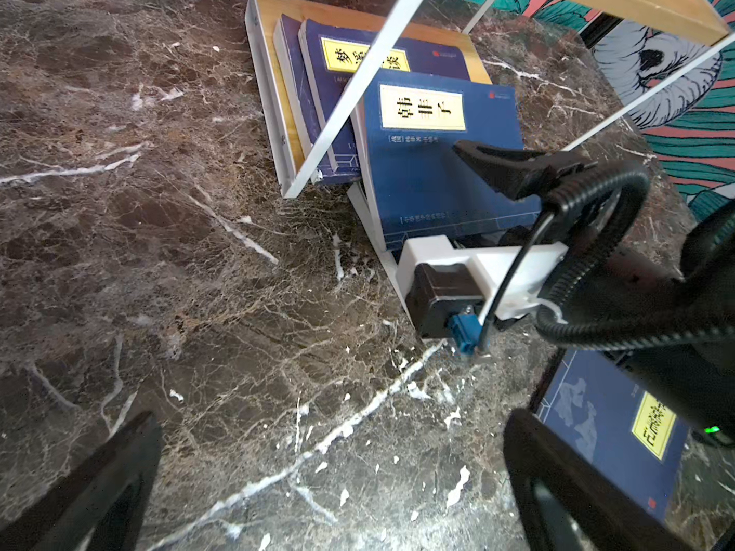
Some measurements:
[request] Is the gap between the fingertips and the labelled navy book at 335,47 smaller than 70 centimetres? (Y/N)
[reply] Y
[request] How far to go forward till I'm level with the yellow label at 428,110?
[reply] The yellow label at 428,110 is 23.6 centimetres ahead.
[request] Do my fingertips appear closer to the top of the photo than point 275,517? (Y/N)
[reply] Y.
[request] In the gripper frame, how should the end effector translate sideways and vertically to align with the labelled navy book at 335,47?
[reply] Move the gripper 0.9 centimetres right and 8.3 centimetres up.
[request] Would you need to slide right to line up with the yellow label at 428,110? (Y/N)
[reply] Y
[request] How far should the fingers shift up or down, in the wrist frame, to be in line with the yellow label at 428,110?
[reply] 4.0 centimetres up in the tool frame.
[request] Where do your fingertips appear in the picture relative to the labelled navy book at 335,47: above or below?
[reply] The fingertips appear below the labelled navy book at 335,47 in the picture.
